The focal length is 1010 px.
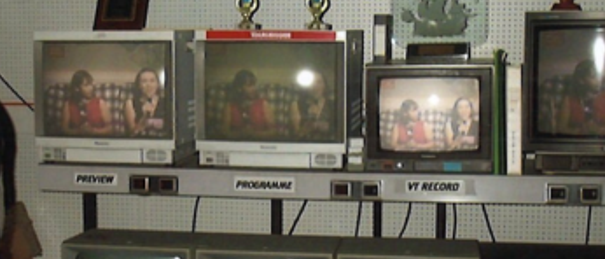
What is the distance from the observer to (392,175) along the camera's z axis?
142 inches

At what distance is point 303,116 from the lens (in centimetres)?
365

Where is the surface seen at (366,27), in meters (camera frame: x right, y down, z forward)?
(0.26, -0.43, 4.29)

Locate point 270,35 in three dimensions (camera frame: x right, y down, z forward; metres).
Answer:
(-0.12, -0.33, 3.61)

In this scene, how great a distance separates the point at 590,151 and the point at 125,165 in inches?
65.5

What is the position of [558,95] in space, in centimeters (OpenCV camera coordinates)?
(89, -12, 363)

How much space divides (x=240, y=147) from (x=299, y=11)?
2.91 feet

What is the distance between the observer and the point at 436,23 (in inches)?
165

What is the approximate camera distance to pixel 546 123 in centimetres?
363

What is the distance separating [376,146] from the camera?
3607 millimetres

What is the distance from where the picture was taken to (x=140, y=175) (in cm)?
369

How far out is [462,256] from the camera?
3550 mm

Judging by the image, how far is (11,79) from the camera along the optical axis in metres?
4.49

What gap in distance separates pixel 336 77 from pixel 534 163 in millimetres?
766

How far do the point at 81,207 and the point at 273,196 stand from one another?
1277 mm

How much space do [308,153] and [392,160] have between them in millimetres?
301

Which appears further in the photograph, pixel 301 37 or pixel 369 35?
pixel 369 35

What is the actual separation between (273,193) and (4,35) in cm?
164

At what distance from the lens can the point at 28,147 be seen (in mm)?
4496

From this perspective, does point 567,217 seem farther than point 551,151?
Yes

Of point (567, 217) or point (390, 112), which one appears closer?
point (390, 112)
